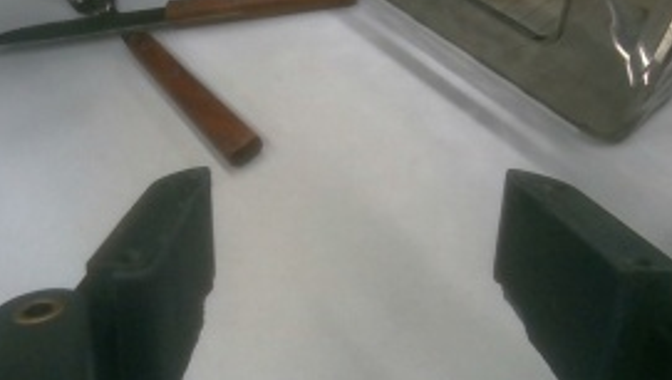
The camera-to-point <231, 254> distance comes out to 202 mm.
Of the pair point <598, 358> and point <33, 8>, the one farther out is point <33, 8>.
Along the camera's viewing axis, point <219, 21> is 272 mm out.
